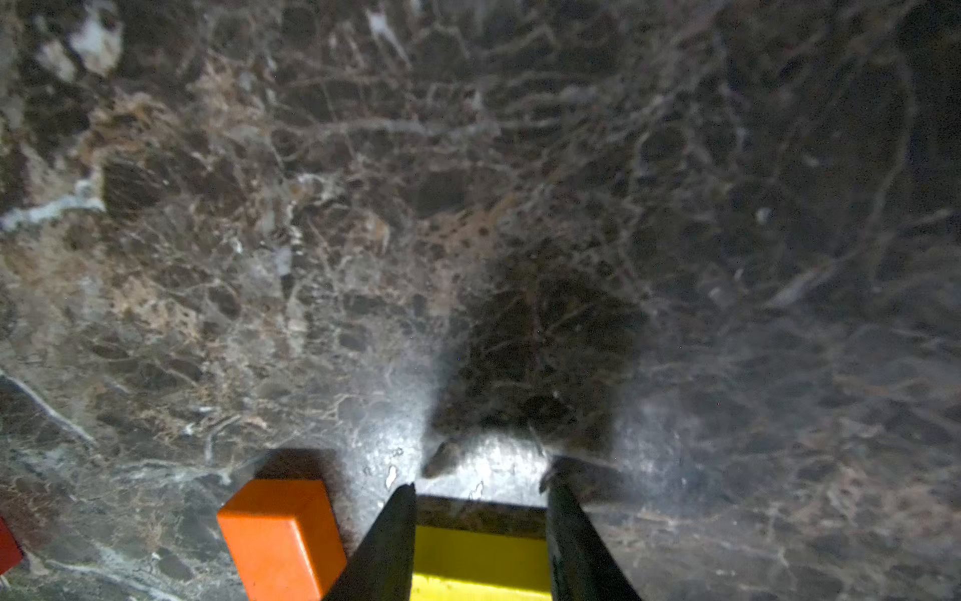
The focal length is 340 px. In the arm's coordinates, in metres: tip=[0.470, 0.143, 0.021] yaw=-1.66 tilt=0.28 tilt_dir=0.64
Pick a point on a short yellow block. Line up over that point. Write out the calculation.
Short yellow block: at (481, 563)
Where the gripper would land: (481, 487)
Gap right in the picture ≈ 0.002 m
Gap up in the picture ≈ -0.017 m
Picture right, in the arm's axes = (cos(yaw), sin(yaw)) = (cos(-1.66), sin(-1.66)) = (-0.089, -0.996)
Picture up, in the arm's axes = (-sin(yaw), cos(yaw)) = (0.996, -0.089)
Move = gap right · picture right + gap up · picture up = 0.002 · (-0.089, -0.996) + (-0.017) · (0.996, -0.089) = (-0.017, 0.000) m
Goal = tip + move = (0.470, 0.143) + (-0.017, 0.000) = (0.453, 0.143) m
Length of the move = √((-0.017)² + 0.000²) = 0.017 m
Lined up before the move (within 0.02 m)? 0.017 < 0.02, so yes
